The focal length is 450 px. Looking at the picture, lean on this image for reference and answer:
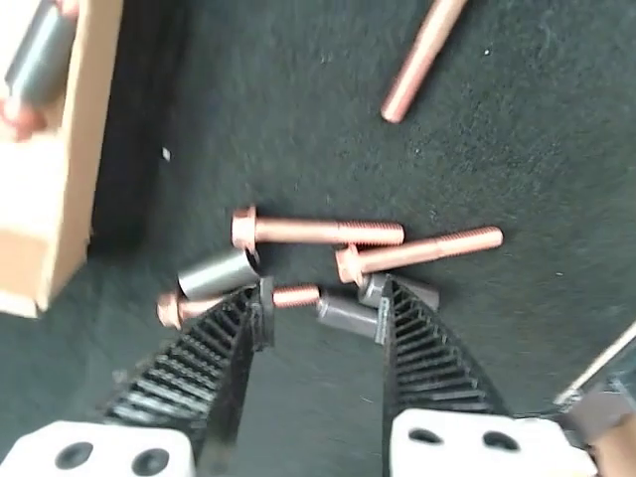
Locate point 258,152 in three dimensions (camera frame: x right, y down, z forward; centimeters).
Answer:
(-2.0, -3.2, 17.7)

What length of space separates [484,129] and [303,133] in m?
0.070

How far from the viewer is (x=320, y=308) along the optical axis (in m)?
0.206

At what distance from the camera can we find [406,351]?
0.329 feet

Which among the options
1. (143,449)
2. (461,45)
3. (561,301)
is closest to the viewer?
(143,449)

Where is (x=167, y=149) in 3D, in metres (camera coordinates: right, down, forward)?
(-0.055, -0.033, 0.176)

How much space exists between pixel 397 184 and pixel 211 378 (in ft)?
0.391

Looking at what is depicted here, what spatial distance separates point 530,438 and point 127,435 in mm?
66

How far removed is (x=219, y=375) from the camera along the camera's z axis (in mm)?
92

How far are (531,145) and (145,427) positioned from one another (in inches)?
6.60

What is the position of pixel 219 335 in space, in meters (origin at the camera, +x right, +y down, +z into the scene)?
(-0.021, 0.023, 0.104)

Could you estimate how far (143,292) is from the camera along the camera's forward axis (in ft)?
0.670

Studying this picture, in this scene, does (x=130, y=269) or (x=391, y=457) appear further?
(x=130, y=269)

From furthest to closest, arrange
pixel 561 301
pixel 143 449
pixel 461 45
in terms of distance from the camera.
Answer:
pixel 561 301, pixel 461 45, pixel 143 449

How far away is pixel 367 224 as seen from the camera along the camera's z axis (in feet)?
0.629

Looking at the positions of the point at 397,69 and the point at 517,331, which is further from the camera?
the point at 517,331

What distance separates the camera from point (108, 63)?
158mm

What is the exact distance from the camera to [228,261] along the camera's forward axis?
7.63 inches

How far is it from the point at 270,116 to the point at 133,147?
0.178ft

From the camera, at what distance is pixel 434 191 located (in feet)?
0.610

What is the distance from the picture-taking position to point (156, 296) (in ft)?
0.672

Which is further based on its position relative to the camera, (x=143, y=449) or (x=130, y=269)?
(x=130, y=269)

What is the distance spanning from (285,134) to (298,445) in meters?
0.172
